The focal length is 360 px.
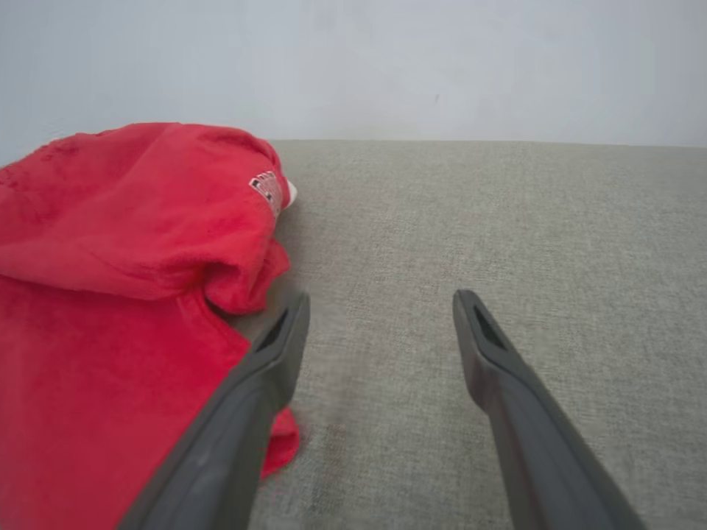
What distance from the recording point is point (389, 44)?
47.2cm

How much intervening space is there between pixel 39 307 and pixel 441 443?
21.7 cm

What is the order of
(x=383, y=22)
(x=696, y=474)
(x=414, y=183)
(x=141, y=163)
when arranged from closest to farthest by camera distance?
1. (x=696, y=474)
2. (x=141, y=163)
3. (x=414, y=183)
4. (x=383, y=22)

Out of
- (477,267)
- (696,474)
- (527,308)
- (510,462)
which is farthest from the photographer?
(477,267)

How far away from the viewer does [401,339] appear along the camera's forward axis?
164 millimetres

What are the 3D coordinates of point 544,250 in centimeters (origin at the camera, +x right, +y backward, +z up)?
(10.8, -19.5, 0.8)

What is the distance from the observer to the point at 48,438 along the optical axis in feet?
0.486

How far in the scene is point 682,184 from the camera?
229 millimetres

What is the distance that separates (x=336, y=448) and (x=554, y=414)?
0.092 metres

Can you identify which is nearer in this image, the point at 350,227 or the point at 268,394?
the point at 268,394

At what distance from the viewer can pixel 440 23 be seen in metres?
0.437

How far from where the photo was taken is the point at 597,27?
1.245 ft

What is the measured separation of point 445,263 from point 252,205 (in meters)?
0.104

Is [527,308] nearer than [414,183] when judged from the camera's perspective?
Yes

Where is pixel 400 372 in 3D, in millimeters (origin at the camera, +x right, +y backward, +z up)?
(20, -151, -46)

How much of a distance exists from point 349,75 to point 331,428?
48.9cm

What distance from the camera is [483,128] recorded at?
0.486 metres

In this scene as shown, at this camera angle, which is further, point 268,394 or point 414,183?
point 414,183

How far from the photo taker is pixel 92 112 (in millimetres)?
701

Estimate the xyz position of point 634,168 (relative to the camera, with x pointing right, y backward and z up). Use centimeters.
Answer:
(21.1, -25.4, 7.4)

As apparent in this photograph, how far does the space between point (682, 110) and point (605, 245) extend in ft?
1.162

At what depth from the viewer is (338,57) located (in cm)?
50.2

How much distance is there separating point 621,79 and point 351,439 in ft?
1.618
